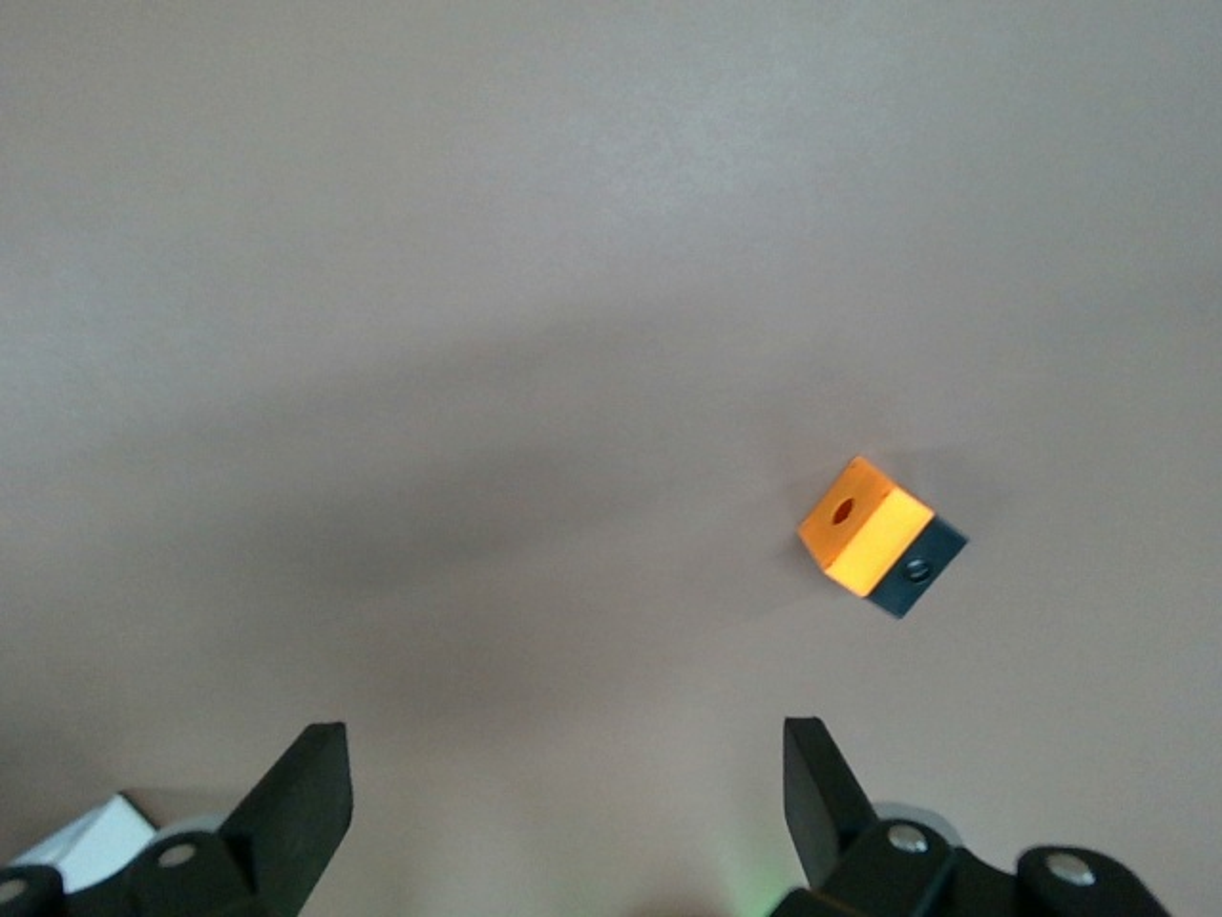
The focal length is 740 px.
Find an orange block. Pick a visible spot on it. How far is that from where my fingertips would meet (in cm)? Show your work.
Where the fingertips would meet: pixel (567, 730), depth ≈ 16.4 cm
Orange block: pixel (879, 537), depth ≈ 47.5 cm
Ahead = object depth − fingertip depth = 47.5 − 16.4 = 31.1 cm
Right of the fingertips ≈ 18.0 cm
Down from the fingertips ≈ -1.1 cm
Total distance = √(ahead² + right² + down²) = √(31.1² + 18.0² + (-1.1)²) = 36.0 cm
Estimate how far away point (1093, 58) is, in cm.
45.7
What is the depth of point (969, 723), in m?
0.601
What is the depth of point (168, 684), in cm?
57.6
